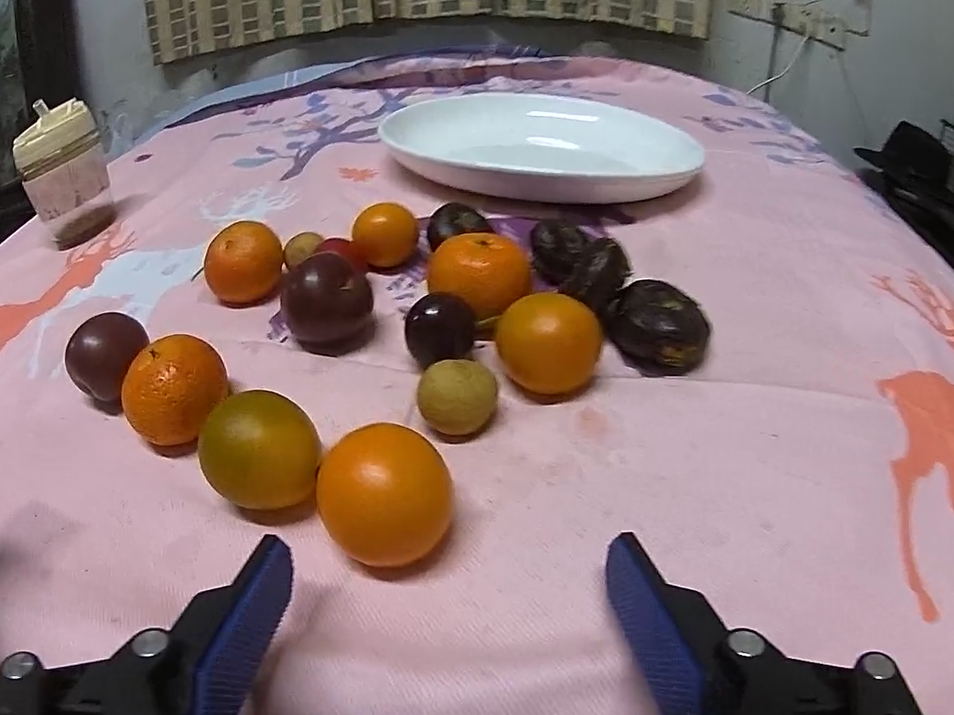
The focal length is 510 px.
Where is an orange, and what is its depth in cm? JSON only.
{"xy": [383, 495], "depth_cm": 12.4}
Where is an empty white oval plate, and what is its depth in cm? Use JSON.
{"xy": [661, 174], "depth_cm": 26.8}
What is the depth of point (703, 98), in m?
0.59
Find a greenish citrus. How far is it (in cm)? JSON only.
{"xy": [258, 448], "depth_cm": 13.7}
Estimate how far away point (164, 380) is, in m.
0.16
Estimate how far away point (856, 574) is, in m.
0.12
